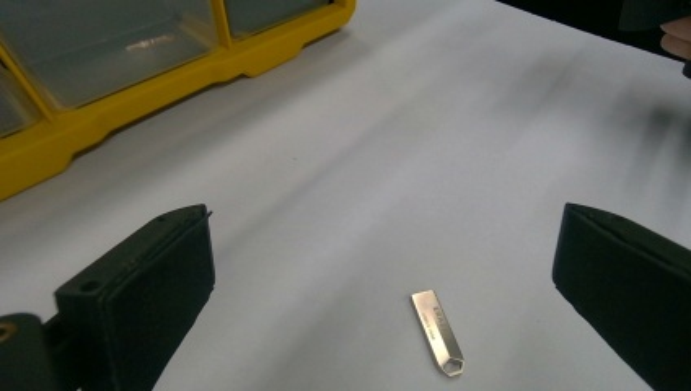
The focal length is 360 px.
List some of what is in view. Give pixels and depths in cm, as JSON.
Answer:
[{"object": "small metal tag", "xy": [437, 331], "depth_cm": 16.2}]

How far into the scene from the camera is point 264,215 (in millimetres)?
198

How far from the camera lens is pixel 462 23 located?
370 mm

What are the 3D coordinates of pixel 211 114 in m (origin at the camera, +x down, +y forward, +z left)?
(-0.057, 0.249, 0.095)

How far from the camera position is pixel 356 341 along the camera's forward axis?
15.9 cm

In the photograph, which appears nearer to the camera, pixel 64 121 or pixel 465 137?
pixel 64 121

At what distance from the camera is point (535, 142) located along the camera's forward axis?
256 millimetres

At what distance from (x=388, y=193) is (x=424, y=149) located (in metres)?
0.049

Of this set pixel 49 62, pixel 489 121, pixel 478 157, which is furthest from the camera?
pixel 489 121

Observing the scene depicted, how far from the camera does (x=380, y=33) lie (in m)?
0.344

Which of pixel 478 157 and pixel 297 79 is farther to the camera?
pixel 297 79

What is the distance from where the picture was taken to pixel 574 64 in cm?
33.1

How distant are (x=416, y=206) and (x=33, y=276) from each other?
0.648 feet

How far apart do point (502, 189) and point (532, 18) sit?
10.83 inches

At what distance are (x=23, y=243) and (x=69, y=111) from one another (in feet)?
0.253

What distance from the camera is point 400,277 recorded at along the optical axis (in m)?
0.180

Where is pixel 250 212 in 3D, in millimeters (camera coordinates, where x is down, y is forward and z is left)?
(9, 199, 54)

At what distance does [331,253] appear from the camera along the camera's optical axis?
7.33 inches
